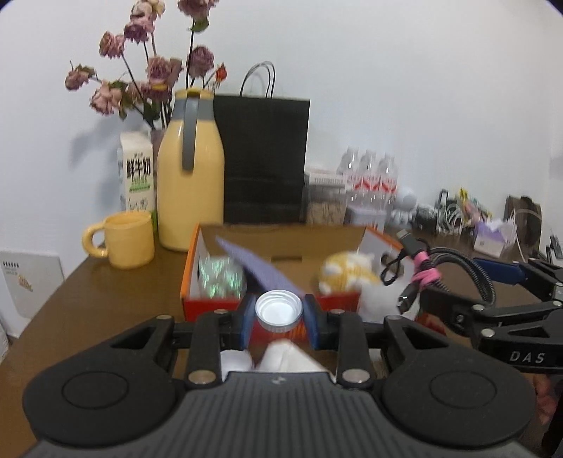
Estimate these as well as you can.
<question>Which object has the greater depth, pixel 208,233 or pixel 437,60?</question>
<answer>Pixel 437,60</answer>
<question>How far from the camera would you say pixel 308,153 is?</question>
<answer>About 0.720m</answer>
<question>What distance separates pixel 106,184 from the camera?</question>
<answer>About 0.649m</answer>
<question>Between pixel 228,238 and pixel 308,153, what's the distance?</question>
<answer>About 0.398m</answer>
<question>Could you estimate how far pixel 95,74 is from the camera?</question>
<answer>About 0.421m</answer>
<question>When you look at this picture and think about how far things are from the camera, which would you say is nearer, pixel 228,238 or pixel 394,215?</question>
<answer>Pixel 228,238</answer>
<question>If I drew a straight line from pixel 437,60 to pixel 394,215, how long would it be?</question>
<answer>About 0.606m</answer>
